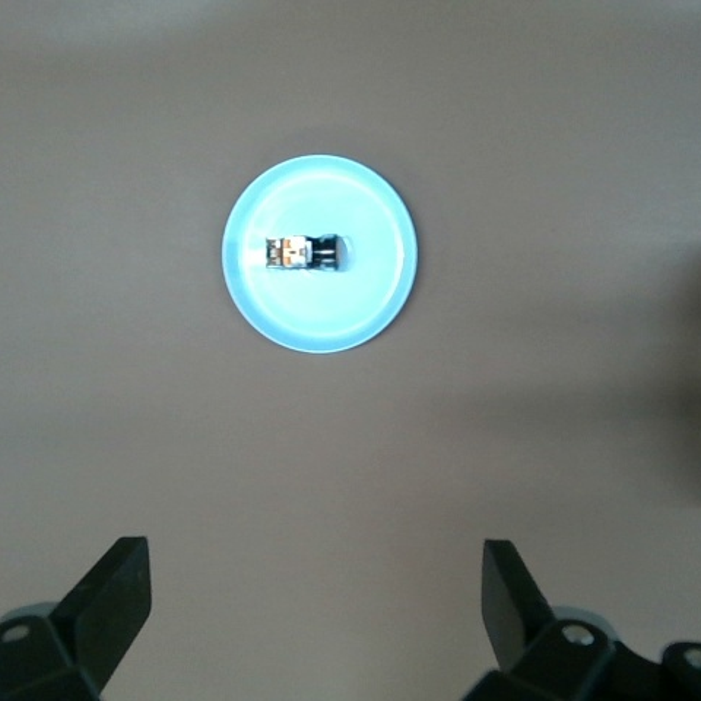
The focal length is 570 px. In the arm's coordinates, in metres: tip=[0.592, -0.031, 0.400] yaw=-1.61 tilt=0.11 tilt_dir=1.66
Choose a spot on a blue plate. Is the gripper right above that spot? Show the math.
Blue plate: pixel (310, 196)
Spot straight below the gripper: (386, 377)
Error right in the image ~ -0.071 m
Error up in the image ~ 0.176 m
Image right, in the arm's axes = (cos(yaw), sin(yaw)) = (cos(-1.61), sin(-1.61)) = (-0.039, -0.999)
Image up, in the arm's axes = (-sin(yaw), cos(yaw)) = (0.999, -0.039)
Move = error right * image right + error up * image up = -0.071 * (-0.039, -0.999) + 0.176 * (0.999, -0.039) = (0.179, 0.064) m
New position = tip + move = (0.592, -0.031) + (0.179, 0.064) = (0.771, 0.033) m
Distance to move = sqrt(0.179**2 + 0.064**2) = 0.190 m
Lined up (within 0.02 m)? 0.190 >= 0.02, so no
